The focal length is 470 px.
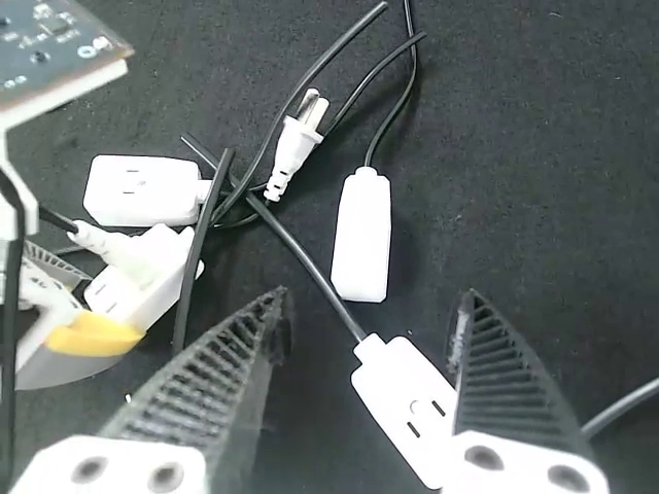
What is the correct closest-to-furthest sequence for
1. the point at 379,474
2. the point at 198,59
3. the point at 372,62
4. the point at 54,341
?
the point at 54,341
the point at 379,474
the point at 372,62
the point at 198,59

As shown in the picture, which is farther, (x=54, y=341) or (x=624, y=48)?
(x=624, y=48)

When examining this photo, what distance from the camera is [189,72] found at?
0.850 ft

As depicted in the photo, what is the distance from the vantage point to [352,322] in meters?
0.196

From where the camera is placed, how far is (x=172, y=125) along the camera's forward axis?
0.251 metres

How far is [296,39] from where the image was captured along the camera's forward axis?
0.251 metres

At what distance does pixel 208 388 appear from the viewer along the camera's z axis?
0.093 meters

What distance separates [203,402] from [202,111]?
7.58 inches

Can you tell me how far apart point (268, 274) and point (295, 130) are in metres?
0.068

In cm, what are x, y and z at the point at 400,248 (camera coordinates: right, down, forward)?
(3.4, 0.3, 20.6)

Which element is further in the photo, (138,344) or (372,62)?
(372,62)

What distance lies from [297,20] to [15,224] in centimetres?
18.3

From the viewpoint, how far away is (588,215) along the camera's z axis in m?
0.195

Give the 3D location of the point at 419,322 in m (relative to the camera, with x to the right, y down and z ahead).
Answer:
(0.040, 0.034, 0.195)

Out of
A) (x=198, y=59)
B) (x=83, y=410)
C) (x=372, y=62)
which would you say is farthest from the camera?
(x=198, y=59)

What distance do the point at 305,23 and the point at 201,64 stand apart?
0.201 ft

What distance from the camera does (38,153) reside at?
0.262 m

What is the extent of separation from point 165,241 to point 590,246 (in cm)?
18.0

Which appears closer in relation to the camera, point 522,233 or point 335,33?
point 522,233

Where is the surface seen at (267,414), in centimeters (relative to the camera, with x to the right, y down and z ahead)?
(-2.4, 7.3, 19.7)

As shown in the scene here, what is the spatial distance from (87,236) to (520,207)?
180mm

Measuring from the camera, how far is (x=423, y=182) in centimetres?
21.3

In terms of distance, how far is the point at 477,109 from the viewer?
21.9cm
